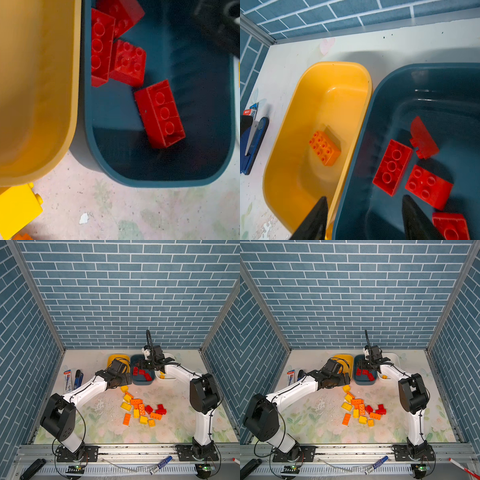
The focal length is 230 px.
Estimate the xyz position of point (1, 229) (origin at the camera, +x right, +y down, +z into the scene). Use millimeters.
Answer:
(-88, 80, 154)

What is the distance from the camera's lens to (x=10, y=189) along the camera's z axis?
0.162 metres

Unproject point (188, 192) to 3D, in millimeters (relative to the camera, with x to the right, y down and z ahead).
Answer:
(80, 89, 334)

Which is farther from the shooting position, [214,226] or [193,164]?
[214,226]

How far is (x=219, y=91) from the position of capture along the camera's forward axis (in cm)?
28.1

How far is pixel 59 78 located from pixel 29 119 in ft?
0.164

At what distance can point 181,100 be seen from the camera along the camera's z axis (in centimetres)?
30.9

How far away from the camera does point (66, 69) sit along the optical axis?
0.179 m

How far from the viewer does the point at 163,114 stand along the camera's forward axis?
28.6cm

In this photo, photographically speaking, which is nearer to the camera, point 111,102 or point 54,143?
point 54,143

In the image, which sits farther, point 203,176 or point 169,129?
point 169,129

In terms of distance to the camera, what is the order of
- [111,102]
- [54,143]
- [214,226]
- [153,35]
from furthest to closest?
[214,226] > [153,35] > [111,102] > [54,143]

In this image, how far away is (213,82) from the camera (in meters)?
0.286

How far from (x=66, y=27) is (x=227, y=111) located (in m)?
0.176

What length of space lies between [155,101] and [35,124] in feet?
0.443

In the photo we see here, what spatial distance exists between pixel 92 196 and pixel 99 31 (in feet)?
0.524

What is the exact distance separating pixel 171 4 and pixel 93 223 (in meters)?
0.260

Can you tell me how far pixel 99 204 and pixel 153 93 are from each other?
126 millimetres

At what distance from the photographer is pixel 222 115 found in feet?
0.906

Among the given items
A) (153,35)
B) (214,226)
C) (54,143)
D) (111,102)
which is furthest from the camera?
(214,226)

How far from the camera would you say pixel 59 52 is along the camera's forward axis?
191 mm

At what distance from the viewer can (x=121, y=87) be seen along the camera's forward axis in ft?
0.921

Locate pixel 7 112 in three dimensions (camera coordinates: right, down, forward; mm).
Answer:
(-102, -7, 193)
